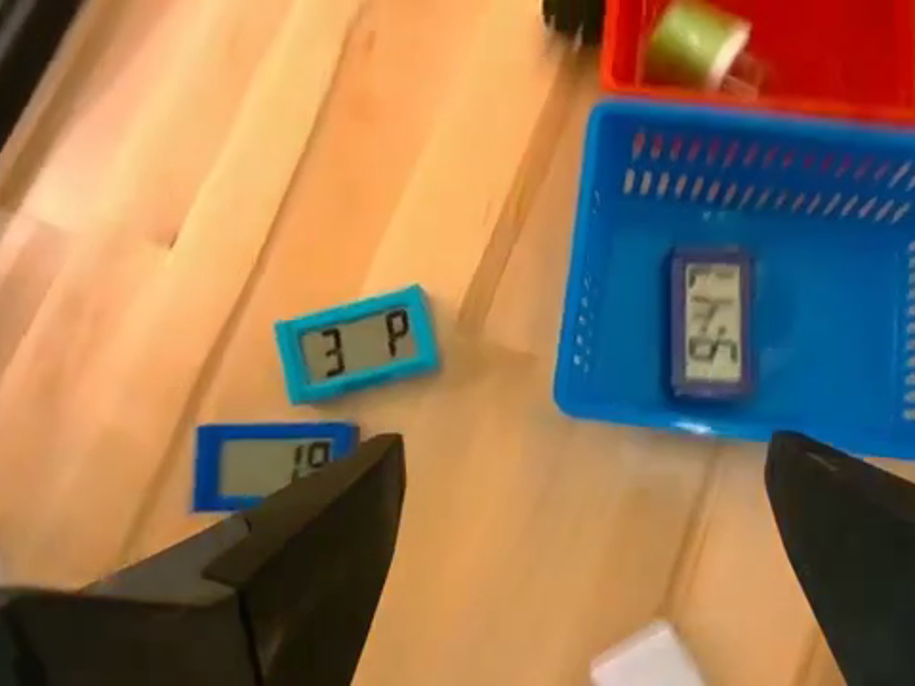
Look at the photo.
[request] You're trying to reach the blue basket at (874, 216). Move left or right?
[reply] I'd say right.
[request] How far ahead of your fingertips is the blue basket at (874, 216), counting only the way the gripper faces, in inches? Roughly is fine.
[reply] The blue basket at (874, 216) is 6 inches ahead.
